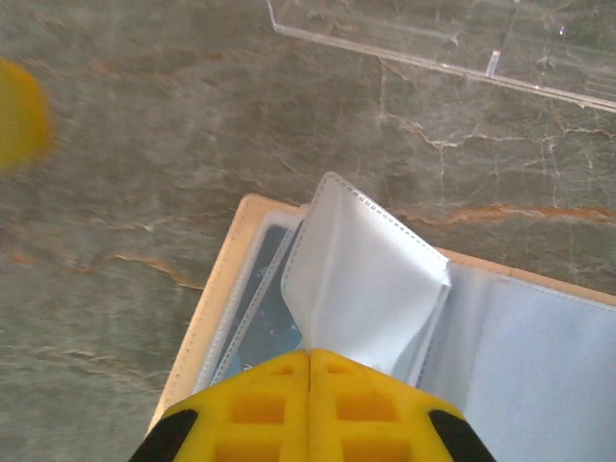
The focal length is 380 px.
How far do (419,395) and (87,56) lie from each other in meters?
0.225

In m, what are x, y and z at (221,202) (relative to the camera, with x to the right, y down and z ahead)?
(-0.038, -0.011, 0.158)

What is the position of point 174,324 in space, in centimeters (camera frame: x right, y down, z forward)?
(-5.4, 3.8, 14.7)

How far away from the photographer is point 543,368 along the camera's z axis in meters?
0.113

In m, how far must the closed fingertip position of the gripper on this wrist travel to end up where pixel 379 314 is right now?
0.034

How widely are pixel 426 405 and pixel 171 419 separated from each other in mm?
43

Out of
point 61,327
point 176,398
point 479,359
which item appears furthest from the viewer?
point 61,327

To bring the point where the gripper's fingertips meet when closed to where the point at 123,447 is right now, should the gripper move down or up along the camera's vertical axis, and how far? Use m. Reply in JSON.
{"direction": "down", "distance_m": 0.046}

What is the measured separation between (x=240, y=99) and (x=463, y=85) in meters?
0.095

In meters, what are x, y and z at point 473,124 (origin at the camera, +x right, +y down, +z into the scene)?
(0.062, -0.040, 0.145)

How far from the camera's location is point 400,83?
0.156 metres

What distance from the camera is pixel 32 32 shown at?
0.211 m

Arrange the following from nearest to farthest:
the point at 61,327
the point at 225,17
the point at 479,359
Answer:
1. the point at 479,359
2. the point at 61,327
3. the point at 225,17

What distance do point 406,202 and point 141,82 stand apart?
14.2 cm

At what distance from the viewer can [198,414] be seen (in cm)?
6.3

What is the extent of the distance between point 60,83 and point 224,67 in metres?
0.094

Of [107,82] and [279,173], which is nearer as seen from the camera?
[279,173]

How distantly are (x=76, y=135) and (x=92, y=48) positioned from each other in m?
0.052

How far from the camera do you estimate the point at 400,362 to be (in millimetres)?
120

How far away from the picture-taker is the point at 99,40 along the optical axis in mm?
199

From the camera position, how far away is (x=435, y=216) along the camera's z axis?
0.138m

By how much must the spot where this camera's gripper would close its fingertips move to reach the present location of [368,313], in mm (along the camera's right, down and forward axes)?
(17, -8, 24)

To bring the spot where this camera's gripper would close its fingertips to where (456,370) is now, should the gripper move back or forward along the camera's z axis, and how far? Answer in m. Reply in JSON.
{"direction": "forward", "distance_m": 0.024}

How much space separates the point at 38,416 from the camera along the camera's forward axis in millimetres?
148

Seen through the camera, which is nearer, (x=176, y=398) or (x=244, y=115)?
(x=176, y=398)

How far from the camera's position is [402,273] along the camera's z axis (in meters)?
0.122

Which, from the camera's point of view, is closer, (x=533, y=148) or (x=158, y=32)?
(x=533, y=148)
